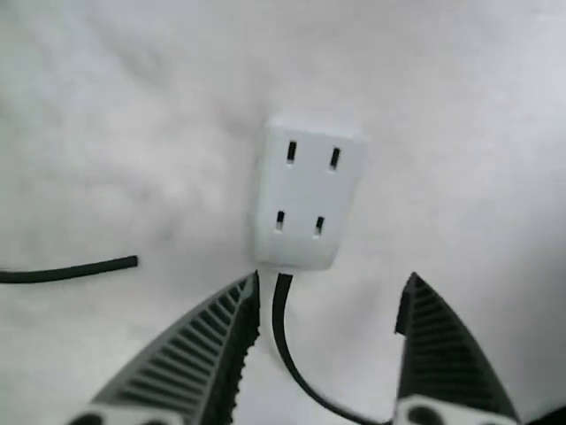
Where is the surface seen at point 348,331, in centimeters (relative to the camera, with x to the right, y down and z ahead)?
(2.7, 5.0, 16.7)

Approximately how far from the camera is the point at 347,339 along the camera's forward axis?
169 mm

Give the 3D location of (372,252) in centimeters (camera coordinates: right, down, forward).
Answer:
(3.3, 1.5, 14.9)

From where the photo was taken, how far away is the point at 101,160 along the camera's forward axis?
0.435 ft

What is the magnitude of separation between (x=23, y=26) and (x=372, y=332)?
0.530 feet

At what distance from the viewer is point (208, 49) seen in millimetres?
117

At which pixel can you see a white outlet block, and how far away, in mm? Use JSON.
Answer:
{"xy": [304, 190], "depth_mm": 130}

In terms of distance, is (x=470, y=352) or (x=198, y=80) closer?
(x=470, y=352)

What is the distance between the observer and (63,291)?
15.7 centimetres

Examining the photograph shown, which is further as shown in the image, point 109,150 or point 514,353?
point 514,353

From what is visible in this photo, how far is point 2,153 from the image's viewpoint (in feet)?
0.430

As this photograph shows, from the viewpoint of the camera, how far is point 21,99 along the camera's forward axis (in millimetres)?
123

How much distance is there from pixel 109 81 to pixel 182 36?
0.027 meters

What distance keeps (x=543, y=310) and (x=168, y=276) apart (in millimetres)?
151

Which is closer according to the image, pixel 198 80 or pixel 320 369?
pixel 198 80

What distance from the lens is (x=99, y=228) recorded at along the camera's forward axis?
144mm

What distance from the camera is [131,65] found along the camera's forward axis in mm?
119

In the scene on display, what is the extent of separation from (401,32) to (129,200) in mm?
102
